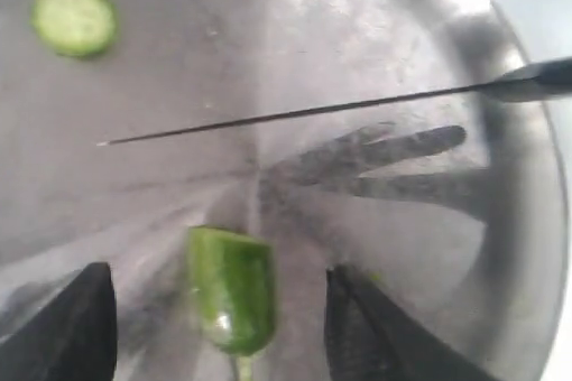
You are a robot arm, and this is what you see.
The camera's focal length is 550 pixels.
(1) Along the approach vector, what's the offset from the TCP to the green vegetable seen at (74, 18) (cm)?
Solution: 8.9
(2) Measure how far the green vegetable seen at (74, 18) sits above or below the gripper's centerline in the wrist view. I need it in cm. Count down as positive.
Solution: -5.0
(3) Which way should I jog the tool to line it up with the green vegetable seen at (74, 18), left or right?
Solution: left
